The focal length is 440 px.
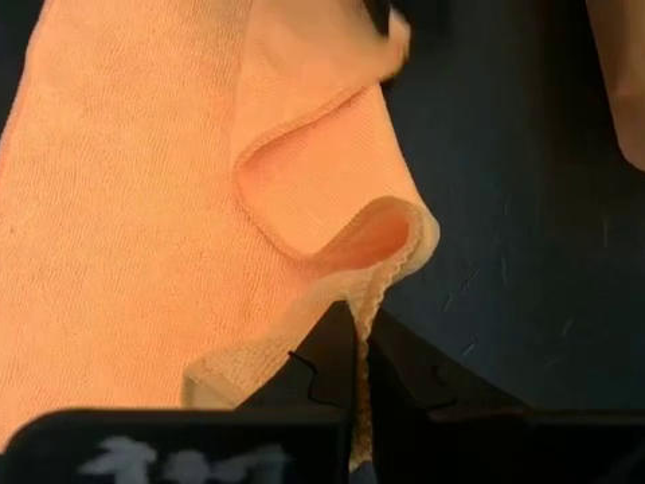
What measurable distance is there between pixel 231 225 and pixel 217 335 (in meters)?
0.058

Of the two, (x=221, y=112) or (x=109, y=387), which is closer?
(x=109, y=387)

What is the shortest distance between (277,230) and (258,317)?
0.046 meters

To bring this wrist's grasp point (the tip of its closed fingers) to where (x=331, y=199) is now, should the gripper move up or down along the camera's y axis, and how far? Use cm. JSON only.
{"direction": "up", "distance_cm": 4.1}

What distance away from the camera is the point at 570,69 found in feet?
0.842

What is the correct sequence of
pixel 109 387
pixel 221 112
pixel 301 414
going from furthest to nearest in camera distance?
pixel 221 112 → pixel 109 387 → pixel 301 414

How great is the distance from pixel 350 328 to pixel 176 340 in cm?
15.6

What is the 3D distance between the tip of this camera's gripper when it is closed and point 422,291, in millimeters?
129

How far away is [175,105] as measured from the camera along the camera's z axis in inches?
9.41

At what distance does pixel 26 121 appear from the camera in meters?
0.233

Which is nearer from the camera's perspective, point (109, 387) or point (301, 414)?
point (301, 414)

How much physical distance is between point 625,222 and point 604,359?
0.249 ft

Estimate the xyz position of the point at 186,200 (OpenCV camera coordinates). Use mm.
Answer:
(-73, -22, 231)

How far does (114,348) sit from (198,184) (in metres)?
0.094

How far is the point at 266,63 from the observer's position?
244mm

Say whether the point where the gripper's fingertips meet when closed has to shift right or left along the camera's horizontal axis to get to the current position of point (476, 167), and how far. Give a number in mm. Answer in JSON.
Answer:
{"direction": "right", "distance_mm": 78}

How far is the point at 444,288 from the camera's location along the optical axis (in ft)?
0.758

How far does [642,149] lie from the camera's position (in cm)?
22.4

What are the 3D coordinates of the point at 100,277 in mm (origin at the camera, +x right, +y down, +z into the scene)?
(-115, 18, 221)

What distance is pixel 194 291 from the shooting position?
223mm

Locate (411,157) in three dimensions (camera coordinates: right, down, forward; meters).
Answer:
(0.049, -0.046, 0.242)

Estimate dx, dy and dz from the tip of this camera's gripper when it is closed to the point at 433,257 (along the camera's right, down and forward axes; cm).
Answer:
(5.1, -1.1, 12.4)

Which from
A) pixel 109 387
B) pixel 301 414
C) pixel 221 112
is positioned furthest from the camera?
pixel 221 112

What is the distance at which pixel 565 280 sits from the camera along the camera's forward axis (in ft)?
0.772

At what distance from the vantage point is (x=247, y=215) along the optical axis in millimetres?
231

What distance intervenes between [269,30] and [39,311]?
19.6 centimetres
